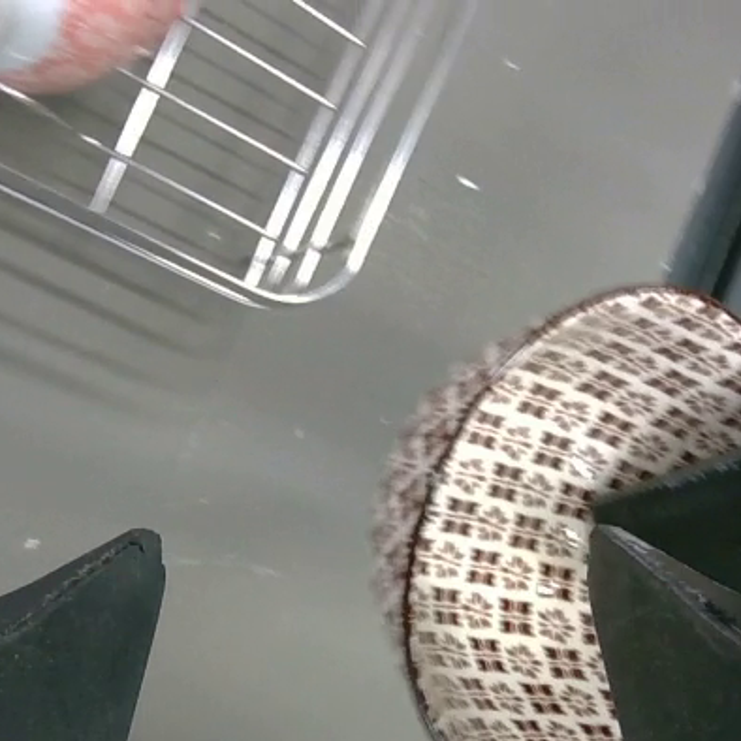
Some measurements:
Looking down the gripper's axis, how far ahead of the tips is the dish rack seen at (237, 158)?
(A) 8 inches
(B) 4 inches
(C) 16 inches
(D) 2 inches
(A)
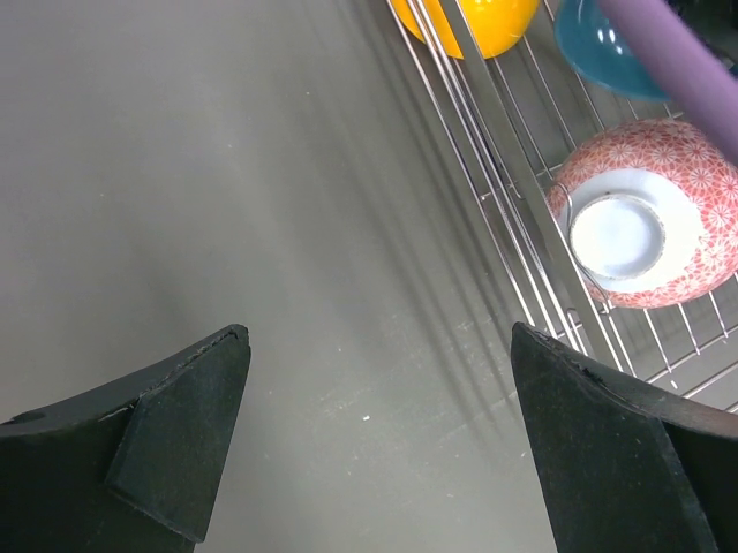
Looking down the gripper's axis, how far ahead of the tips is the lime-yellow bowl seen at (498, 22)?
(A) 19 inches
(B) 4 inches
(C) 9 inches
(C)
